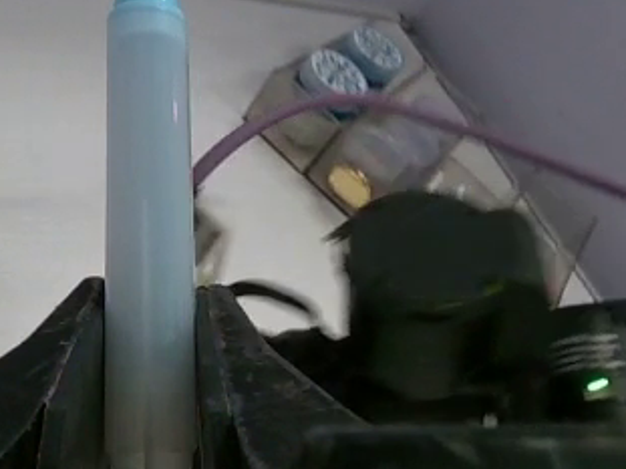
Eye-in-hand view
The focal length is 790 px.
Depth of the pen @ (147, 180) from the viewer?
12.1 cm
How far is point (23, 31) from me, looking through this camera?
64.2 cm
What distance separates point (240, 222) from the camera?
64.9 cm
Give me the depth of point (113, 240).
12.1 cm
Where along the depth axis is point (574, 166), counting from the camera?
95.8 cm
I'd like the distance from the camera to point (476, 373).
29.6 cm
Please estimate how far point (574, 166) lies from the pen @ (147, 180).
90.0 cm
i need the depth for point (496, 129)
103.2 cm
